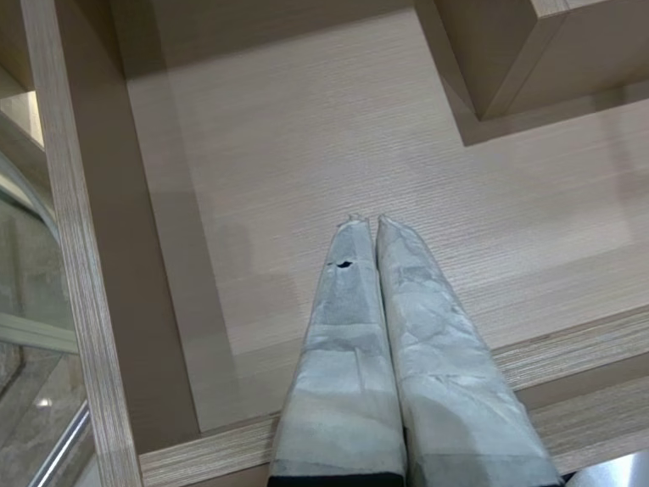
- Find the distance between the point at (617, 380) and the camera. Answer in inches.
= 8.3
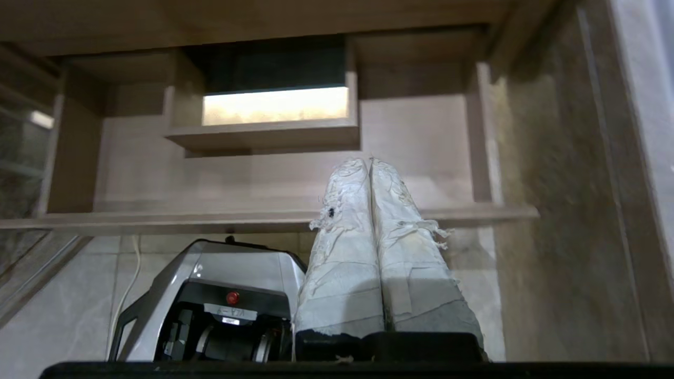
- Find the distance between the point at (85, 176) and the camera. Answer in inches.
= 32.0
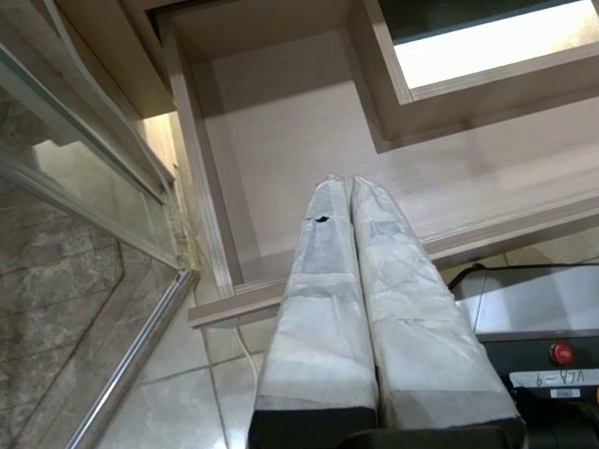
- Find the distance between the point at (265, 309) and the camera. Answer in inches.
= 18.2
